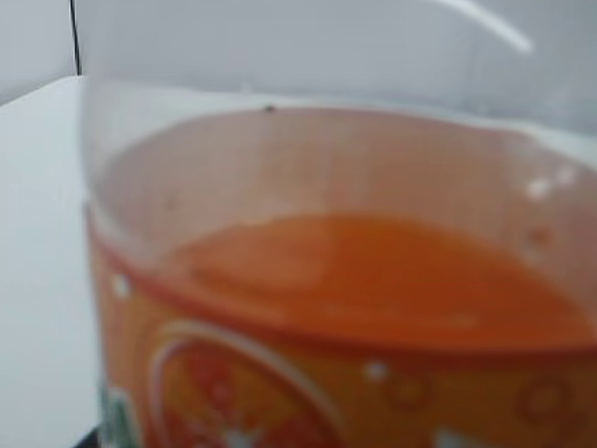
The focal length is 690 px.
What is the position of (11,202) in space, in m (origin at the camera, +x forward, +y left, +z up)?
(0.422, 0.171, 0.013)

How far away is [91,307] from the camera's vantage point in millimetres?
328

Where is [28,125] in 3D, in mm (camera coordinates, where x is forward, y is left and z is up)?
(543, 207, 76)

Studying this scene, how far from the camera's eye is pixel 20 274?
35.2cm

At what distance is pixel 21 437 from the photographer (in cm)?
25.4

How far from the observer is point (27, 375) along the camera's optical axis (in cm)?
28.4

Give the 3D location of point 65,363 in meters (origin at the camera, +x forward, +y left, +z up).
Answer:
(0.291, 0.096, -0.058)

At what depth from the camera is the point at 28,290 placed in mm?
339

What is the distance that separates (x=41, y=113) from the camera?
0.567m

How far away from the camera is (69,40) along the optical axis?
2.186ft

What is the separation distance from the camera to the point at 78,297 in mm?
335

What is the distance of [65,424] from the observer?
26.0 cm
